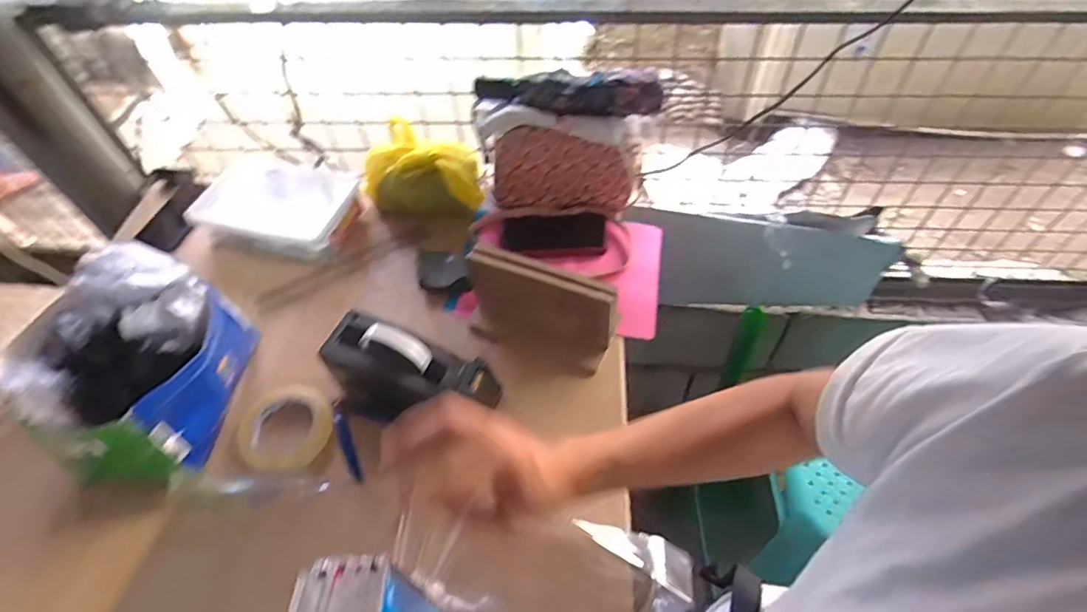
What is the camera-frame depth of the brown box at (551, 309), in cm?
71.0
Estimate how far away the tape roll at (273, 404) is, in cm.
68.5
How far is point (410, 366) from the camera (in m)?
0.62
